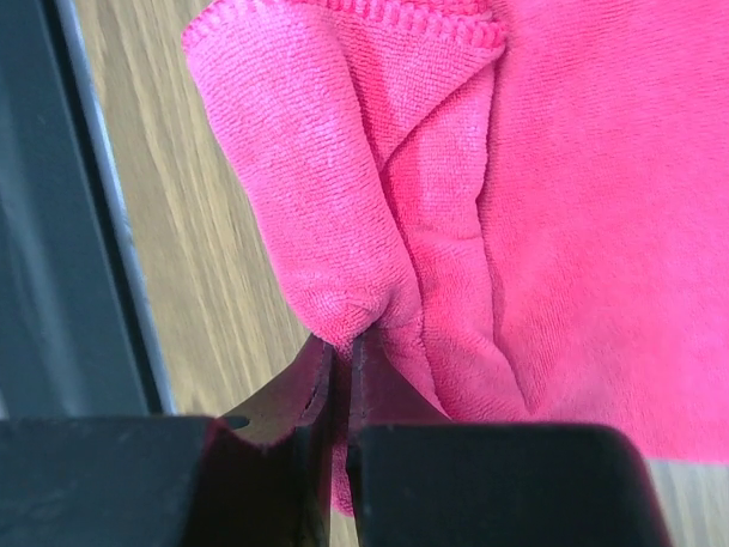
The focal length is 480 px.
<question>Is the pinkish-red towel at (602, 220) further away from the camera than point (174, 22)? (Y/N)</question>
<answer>N.</answer>
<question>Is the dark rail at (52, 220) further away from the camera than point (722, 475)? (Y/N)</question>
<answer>Y.</answer>
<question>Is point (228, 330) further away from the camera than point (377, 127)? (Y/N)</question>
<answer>Y.</answer>
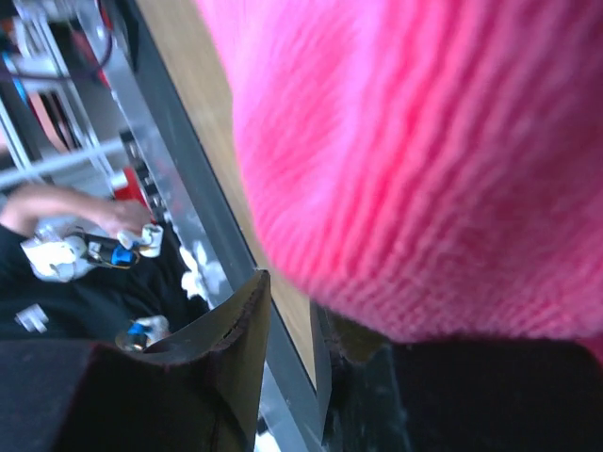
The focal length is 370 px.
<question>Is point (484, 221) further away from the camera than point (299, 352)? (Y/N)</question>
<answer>N.</answer>
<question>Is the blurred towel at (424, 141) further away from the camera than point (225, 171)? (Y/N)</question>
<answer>N.</answer>
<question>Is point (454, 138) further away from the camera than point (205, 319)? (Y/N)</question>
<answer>N.</answer>
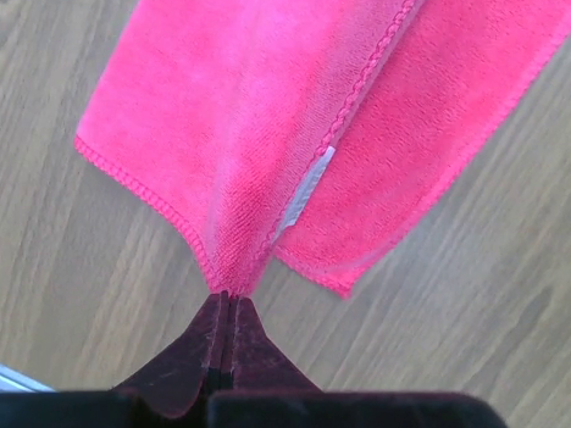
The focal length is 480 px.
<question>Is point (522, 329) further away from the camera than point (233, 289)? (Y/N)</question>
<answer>Y.</answer>
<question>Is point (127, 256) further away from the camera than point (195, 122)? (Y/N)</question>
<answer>Y.</answer>
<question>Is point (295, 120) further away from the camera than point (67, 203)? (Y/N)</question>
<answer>N.</answer>
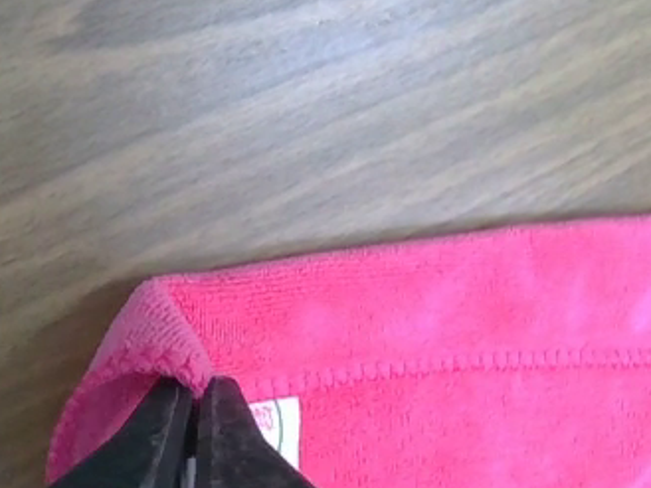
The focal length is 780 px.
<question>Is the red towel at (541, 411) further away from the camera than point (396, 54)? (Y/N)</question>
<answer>Y.</answer>
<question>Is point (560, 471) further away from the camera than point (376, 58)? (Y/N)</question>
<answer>Y.</answer>
